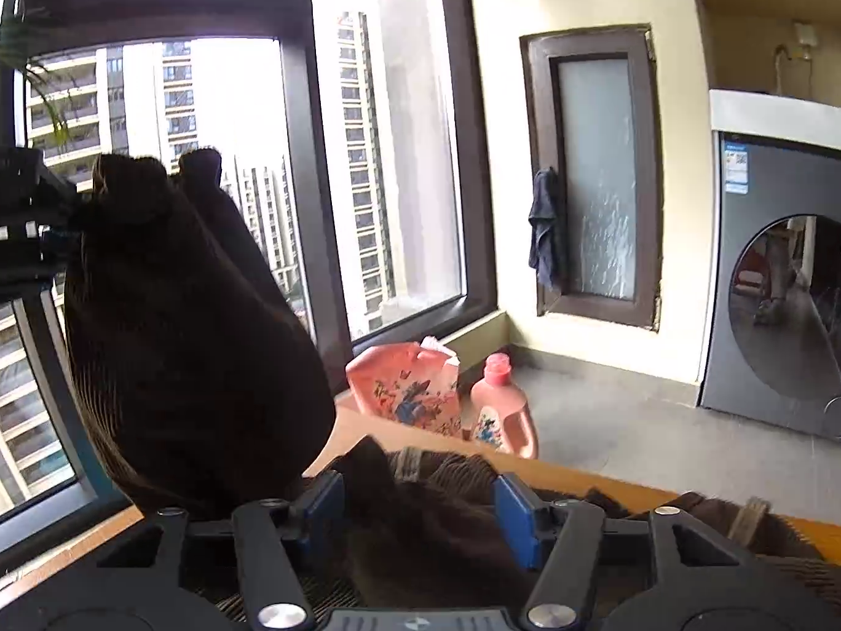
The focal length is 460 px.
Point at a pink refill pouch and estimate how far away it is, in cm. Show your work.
Pixel: (404, 394)
Edge pixels: (353, 398), (457, 386)
Size in pixels = √((457 − 353)² + (398 − 386)²) = 105 px
Real size ≈ 23.8 cm
Distance from the camera = focal length × real size ÷ size in pixels = 460 × 23.8 ÷ 105 = 104.3 cm
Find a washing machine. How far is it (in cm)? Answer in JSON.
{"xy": [805, 289], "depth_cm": 95.1}
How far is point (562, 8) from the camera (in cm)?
113.6
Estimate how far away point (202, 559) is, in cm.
7.4
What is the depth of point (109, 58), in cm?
59.1
